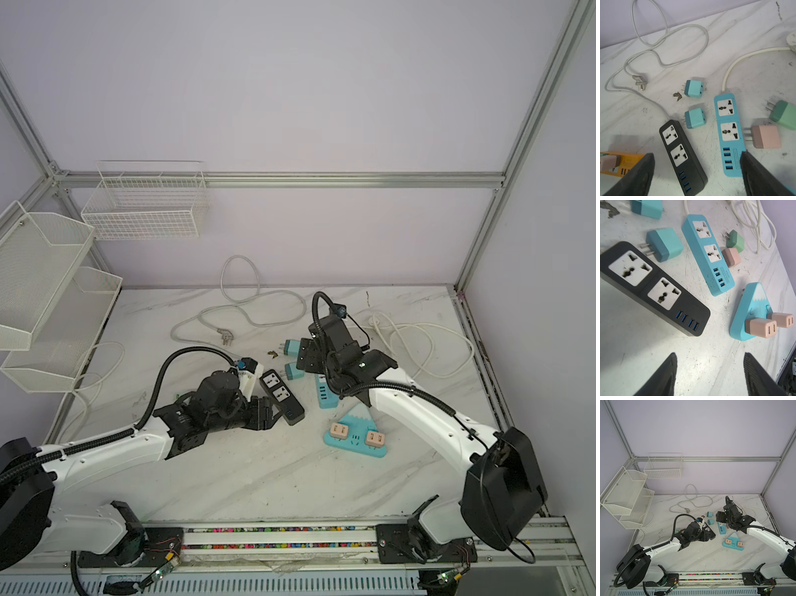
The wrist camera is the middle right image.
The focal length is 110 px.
| left/right shift for the black strip at (649, 288) (centimetres; count right as positive) | -8.2 |
| approach-axis distance from the jaw tips to the teal triangle at (749, 305) (centimetres) | 14.3 |
| the pink plug at (759, 328) left/right of gripper | right |
| the blue strip at (707, 256) distance (gripper tips) (centimetres) | 17.4 |
